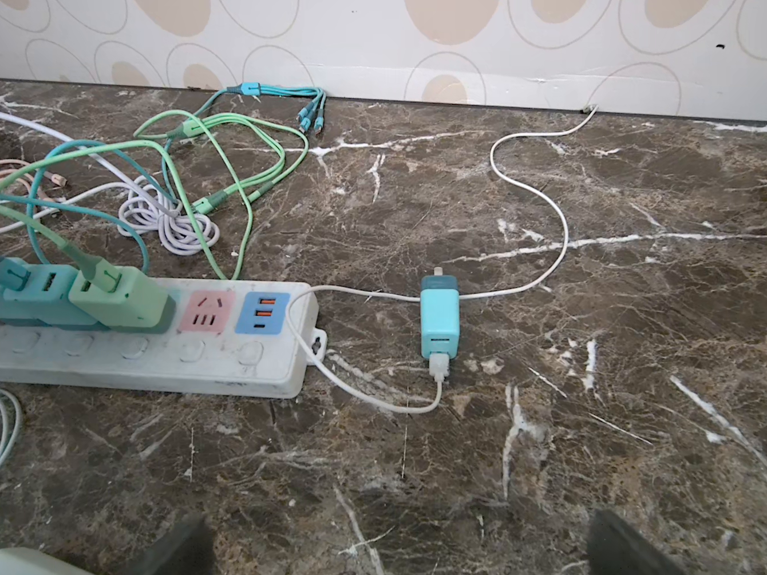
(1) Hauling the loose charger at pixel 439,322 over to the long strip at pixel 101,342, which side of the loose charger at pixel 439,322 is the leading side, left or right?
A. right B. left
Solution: B
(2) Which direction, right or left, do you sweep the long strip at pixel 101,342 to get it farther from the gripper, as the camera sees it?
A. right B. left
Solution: B
